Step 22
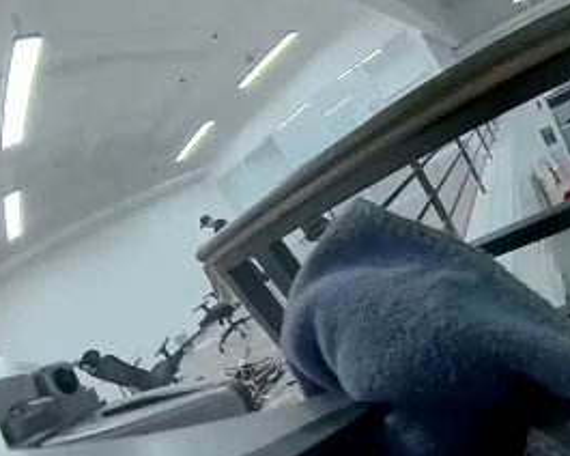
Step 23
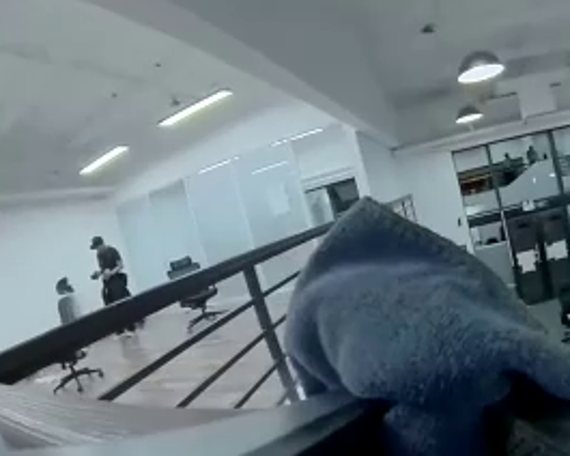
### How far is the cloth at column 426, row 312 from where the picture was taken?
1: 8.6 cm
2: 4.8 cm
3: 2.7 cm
1

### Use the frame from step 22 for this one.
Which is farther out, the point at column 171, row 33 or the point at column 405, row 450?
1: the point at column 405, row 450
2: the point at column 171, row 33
2

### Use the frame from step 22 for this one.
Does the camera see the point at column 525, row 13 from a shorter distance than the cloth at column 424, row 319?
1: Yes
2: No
2

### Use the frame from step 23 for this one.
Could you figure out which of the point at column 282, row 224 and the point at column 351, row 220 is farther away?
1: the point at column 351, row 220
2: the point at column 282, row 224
2

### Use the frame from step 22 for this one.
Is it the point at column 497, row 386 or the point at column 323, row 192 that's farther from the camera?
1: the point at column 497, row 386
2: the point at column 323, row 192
2

